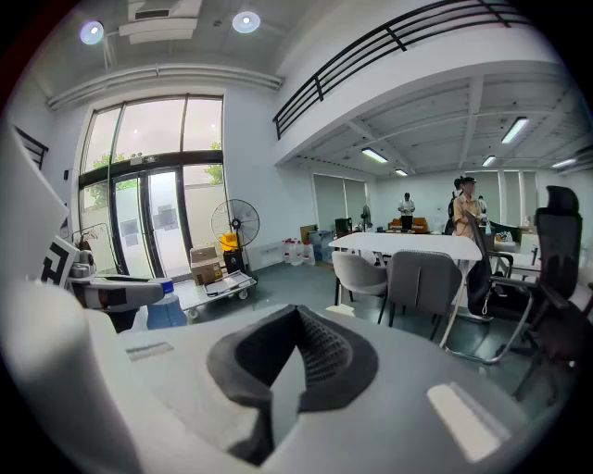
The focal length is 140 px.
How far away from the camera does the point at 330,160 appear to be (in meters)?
4.053

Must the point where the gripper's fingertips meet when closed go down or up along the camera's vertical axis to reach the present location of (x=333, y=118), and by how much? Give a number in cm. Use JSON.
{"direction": "up", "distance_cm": 177.3}

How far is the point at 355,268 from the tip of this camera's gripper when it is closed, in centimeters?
86.7

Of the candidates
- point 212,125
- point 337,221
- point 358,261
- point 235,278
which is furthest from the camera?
point 337,221

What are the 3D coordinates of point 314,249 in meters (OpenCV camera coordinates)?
(0.457, 0.345, 3.769)

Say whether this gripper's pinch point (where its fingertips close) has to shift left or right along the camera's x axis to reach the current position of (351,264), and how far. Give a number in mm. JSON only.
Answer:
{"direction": "right", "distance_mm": 358}

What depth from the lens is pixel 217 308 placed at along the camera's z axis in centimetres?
159.5

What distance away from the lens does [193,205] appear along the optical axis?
8.472 ft

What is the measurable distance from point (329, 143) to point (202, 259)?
11.952 feet

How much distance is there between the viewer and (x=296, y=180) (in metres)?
3.659

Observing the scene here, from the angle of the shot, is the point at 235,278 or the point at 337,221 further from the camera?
the point at 337,221

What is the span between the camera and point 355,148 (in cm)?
285.0

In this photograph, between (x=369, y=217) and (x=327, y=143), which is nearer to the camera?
(x=327, y=143)

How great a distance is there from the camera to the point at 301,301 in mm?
1681

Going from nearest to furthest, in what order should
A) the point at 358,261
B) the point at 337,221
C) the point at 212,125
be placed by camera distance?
the point at 358,261
the point at 212,125
the point at 337,221

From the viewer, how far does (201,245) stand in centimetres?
267.9

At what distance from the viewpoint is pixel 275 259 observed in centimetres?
325.3

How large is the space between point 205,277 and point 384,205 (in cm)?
726.9

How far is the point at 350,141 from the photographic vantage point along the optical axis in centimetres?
275.5

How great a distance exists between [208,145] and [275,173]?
1752mm

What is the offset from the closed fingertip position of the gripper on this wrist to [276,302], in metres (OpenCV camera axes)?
(-0.268, 0.800, 1.609)

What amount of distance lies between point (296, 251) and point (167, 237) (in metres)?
2.806

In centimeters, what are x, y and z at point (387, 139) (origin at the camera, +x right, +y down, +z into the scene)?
(213.0, -231.4, 258.0)

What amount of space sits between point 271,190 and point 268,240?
47.47 inches

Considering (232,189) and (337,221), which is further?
(337,221)

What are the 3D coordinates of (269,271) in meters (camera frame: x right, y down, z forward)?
(-0.585, 0.716, 2.790)

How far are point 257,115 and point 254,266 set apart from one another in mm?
3766
